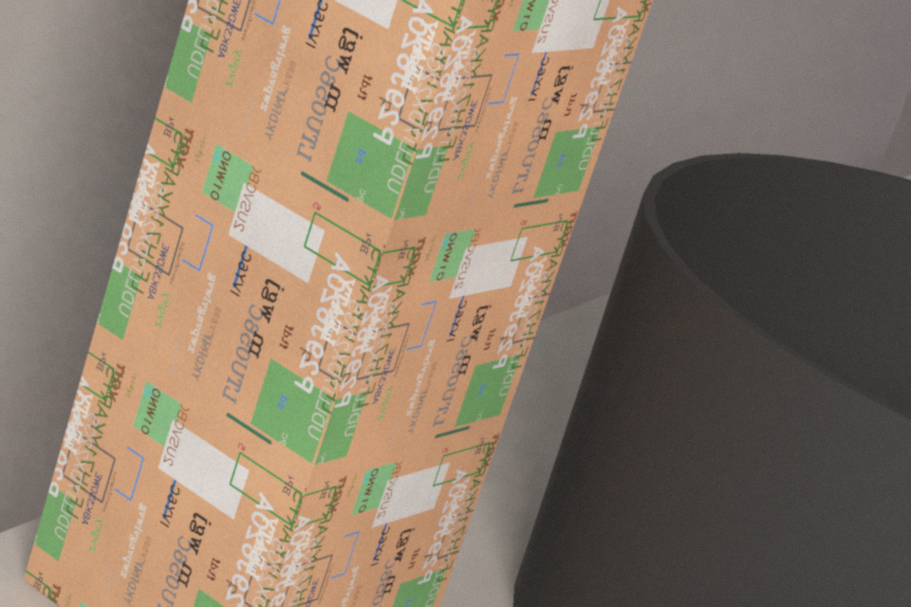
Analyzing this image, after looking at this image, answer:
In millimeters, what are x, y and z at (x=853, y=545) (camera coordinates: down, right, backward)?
(54, 89, -590)

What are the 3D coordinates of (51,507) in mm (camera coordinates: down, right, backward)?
(48, -94, -620)

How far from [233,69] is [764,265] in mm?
226

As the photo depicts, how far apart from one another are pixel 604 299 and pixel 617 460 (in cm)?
29.5

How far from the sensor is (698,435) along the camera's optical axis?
2.012 ft

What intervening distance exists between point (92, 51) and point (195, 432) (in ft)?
0.59

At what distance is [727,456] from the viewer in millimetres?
606

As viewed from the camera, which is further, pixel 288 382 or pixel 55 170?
pixel 55 170

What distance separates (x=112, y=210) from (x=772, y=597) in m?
0.27

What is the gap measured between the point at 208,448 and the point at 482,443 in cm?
7.2

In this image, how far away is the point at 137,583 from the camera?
607mm

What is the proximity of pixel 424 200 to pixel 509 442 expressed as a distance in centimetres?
24.5

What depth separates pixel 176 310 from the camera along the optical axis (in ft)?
1.94

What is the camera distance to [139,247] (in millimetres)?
594

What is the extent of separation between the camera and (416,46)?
0.54m

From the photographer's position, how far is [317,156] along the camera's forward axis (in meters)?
0.56

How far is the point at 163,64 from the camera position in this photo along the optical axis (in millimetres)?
770

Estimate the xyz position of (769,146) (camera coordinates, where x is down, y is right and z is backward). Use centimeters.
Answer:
(-7.5, 15.1, -127.3)

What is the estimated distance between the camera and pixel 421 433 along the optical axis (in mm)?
603

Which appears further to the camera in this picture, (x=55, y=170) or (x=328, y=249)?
(x=55, y=170)

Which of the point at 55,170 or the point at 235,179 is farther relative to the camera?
the point at 55,170
